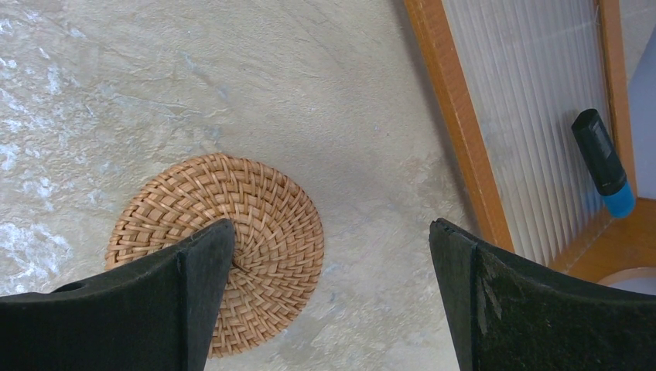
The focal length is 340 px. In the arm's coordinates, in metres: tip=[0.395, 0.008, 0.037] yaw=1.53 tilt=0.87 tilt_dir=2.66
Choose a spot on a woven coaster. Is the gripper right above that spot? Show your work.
Woven coaster: pixel (217, 187)
Spot straight below the gripper: (309, 215)
Offset right in the image ≈ -0.045 m
Offset up in the image ≈ 0.017 m
Image right, in the arm's axes = (cos(yaw), sin(yaw)) = (cos(1.53), sin(1.53)) = (0.041, 0.999)
Image up, in the arm's axes = (-sin(yaw), cos(yaw)) = (-0.999, 0.041)
Move = offset right × image right + offset up × image up = -0.045 × (0.041, 0.999) + 0.017 × (-0.999, 0.041) = (-0.019, -0.044) m
Target = tip + move = (0.395, 0.008) + (-0.019, -0.044) = (0.376, -0.036) m
Distance to move = √((-0.019)² + (-0.044)²) = 0.048 m
Lined up (within 0.02 m)? 0.048 ≥ 0.02, so no
